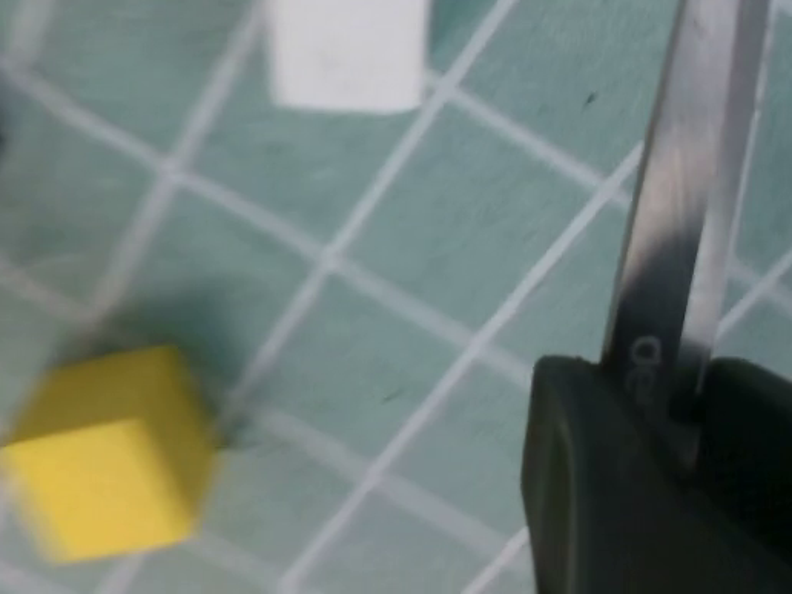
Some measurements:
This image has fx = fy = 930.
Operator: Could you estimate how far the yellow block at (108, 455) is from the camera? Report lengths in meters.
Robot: Somewhere near 0.200 m.
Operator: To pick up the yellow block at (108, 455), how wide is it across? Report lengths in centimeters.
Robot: I'd say 4.9 cm.
